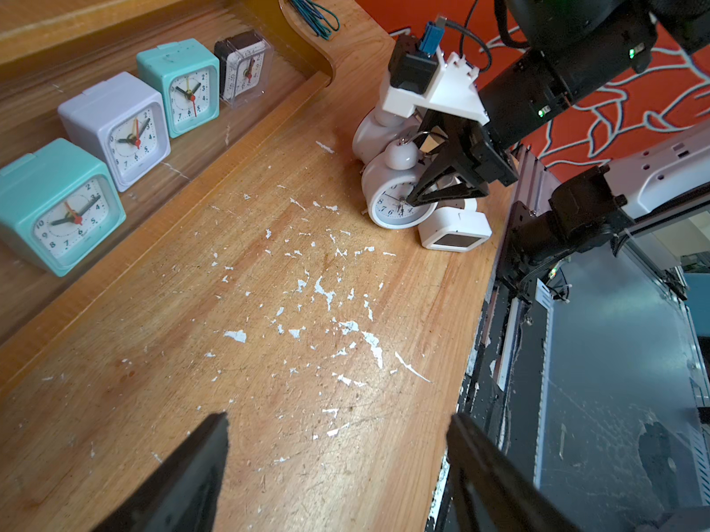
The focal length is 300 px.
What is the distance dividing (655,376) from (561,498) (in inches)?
14.82

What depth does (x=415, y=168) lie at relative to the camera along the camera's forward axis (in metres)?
0.326

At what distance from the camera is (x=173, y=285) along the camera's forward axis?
0.240 m

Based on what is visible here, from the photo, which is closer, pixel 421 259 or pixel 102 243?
pixel 102 243

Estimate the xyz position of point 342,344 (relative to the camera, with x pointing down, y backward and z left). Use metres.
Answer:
(0.072, -0.298, 0.013)

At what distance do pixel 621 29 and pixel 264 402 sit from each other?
380mm

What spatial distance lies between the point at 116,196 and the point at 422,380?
1.041 ft

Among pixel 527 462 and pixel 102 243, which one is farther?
pixel 527 462

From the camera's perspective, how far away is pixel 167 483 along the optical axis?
0.062 metres

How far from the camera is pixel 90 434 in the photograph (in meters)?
0.185

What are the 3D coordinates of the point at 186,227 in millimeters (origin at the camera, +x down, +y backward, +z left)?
(-34, -264, 156)

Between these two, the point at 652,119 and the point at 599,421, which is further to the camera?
the point at 652,119

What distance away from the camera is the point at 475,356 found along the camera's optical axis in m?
0.382

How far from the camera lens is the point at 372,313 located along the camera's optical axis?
330 mm

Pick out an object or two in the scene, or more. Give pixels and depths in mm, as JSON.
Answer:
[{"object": "teal clock", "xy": [51, 207], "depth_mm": 156}]

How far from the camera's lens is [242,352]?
24.9cm

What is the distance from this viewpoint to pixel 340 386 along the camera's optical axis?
281 mm

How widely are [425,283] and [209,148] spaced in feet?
0.950
